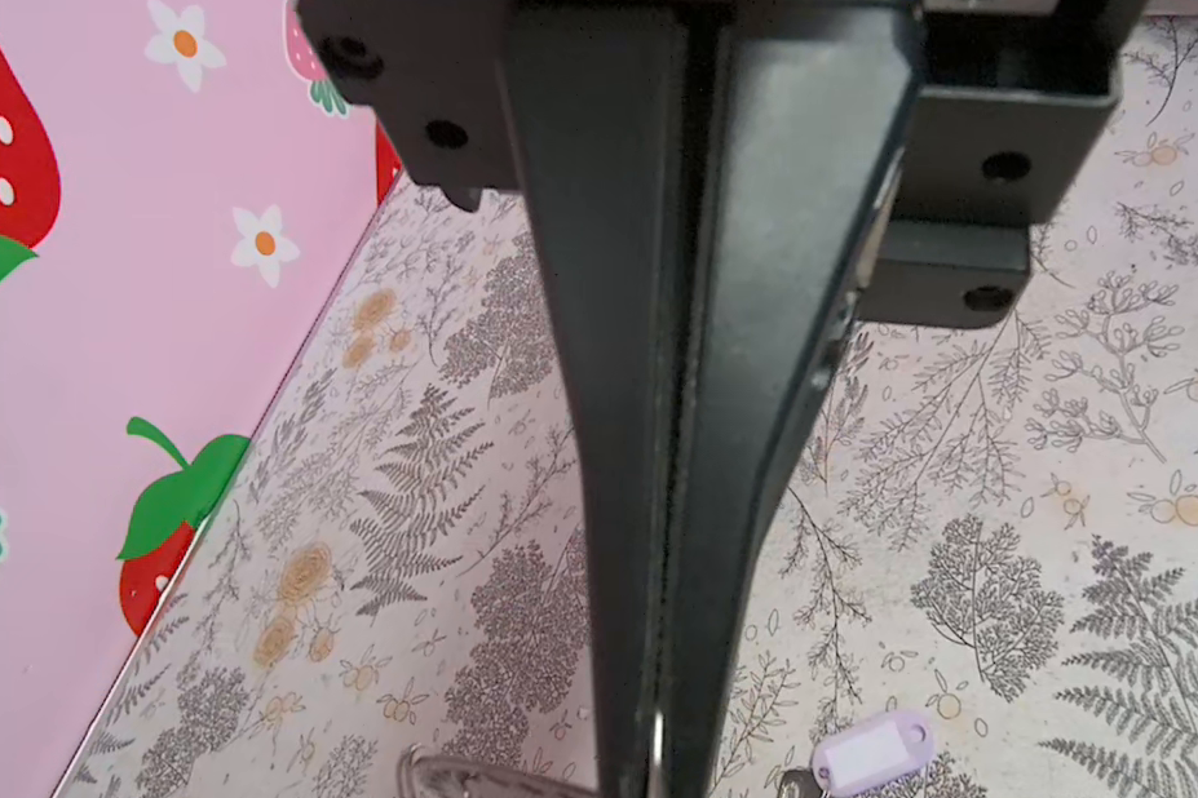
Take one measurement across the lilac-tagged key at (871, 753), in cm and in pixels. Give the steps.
Actual size ≈ 5.0 cm
Edges: (814, 776), (933, 729)
Size in the image = √((933 − 814)² + (776 − 729)²) = 128 px
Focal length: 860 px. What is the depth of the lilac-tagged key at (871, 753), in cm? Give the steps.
Distance = focal length × actual size ÷ size in the image = 860 × 5.0 ÷ 128 = 33.6 cm
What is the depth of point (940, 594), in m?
0.371
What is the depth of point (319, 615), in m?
0.517
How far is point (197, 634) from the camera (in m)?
0.552
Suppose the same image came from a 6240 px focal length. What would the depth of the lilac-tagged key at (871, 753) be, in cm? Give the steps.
Distance = focal length × actual size ÷ size in the image = 6240 × 5.0 ÷ 128 = 243.8 cm
